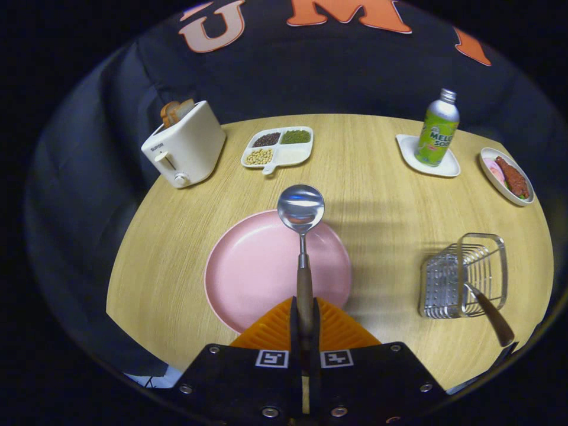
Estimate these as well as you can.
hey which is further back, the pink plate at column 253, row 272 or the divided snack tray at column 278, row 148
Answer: divided snack tray
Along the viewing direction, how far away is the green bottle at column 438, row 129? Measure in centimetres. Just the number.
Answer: 22.0
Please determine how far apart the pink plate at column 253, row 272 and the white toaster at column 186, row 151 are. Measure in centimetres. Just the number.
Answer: 30.0
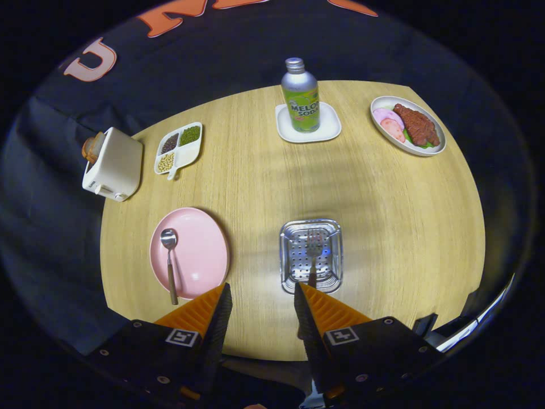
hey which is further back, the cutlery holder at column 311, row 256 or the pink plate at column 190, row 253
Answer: pink plate
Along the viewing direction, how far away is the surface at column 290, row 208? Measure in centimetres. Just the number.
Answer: 32.8
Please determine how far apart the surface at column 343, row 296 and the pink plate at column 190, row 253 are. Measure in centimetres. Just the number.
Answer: 30.6
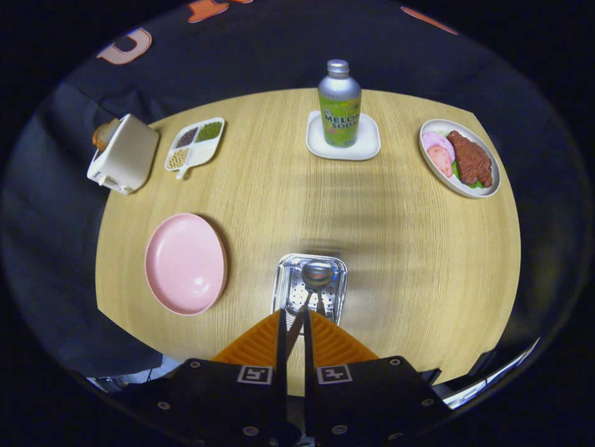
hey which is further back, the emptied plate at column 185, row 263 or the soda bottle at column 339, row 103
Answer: emptied plate
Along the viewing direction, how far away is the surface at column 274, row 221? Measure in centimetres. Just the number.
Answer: 32.9
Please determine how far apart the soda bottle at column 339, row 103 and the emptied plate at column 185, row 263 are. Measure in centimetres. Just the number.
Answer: 39.2
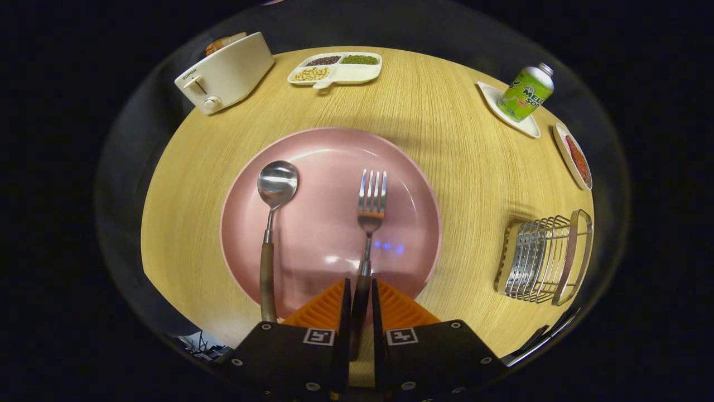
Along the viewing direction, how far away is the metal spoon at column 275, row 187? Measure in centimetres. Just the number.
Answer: 16.4
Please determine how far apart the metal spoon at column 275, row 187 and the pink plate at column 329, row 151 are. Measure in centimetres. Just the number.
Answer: 6.9
